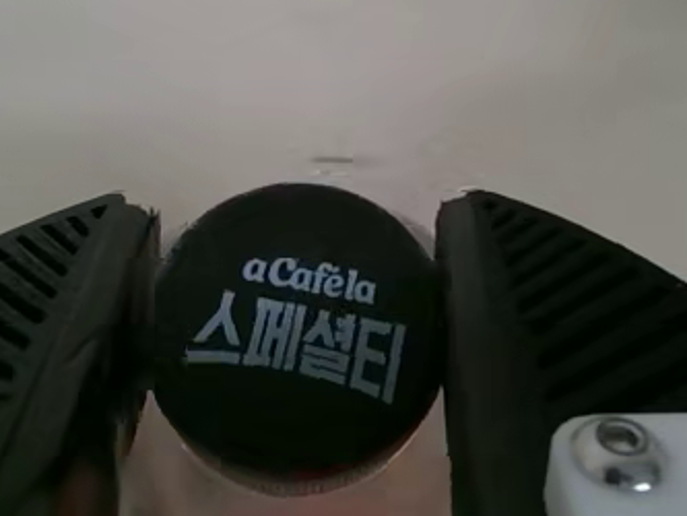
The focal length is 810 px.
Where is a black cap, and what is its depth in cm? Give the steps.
Position in the image: (300, 333)
Edges: (299, 184), (299, 481)
Span in pixels = 481 − 184 = 297 px
True span ≈ 3.9 cm
Distance from the camera = focal length × true span / span in pixels = 810 × 3.9 / 297 = 10.6 cm
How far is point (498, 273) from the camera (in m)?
0.10
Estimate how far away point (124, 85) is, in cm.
29.3
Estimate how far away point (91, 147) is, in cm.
28.2
